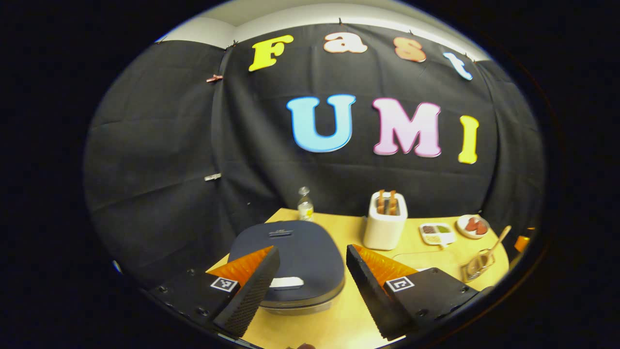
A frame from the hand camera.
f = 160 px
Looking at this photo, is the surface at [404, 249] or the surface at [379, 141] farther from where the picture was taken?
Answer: The surface at [379, 141]
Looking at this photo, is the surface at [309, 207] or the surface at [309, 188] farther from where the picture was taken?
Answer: The surface at [309, 188]
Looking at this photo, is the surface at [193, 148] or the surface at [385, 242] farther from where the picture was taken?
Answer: The surface at [193, 148]
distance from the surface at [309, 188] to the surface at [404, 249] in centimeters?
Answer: 53.6cm
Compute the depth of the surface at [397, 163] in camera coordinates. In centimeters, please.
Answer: 62.0cm
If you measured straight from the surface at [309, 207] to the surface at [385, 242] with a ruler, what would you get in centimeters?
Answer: 33.0cm
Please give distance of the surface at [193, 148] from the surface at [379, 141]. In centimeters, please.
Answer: 95.6cm
